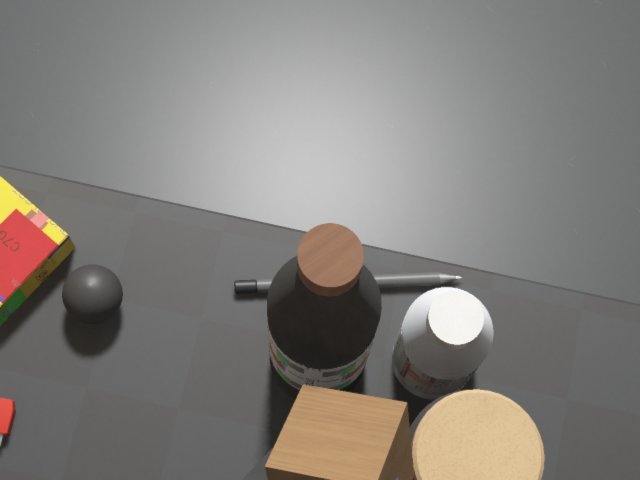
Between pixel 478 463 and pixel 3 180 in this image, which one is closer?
pixel 478 463

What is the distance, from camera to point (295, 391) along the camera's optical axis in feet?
2.484

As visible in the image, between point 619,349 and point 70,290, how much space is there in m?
0.343

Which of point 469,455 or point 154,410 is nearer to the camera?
point 469,455

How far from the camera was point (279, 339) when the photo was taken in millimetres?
653

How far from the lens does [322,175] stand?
67.34 inches

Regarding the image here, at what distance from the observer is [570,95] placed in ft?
5.754

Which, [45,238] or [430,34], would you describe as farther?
[430,34]

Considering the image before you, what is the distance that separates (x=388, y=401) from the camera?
1.917 feet

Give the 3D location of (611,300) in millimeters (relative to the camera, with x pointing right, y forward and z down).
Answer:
(186, 807, 39)

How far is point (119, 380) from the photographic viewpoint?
783 mm

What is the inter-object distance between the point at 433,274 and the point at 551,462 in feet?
0.448

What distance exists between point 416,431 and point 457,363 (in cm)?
7.3

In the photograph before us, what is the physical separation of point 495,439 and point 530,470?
23 mm

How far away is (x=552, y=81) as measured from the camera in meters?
1.759

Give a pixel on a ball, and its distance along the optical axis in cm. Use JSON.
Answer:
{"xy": [92, 294], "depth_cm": 76.1}

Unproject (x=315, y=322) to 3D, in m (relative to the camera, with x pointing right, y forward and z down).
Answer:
(-0.002, 0.622, 0.041)

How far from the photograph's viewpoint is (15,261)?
0.775m
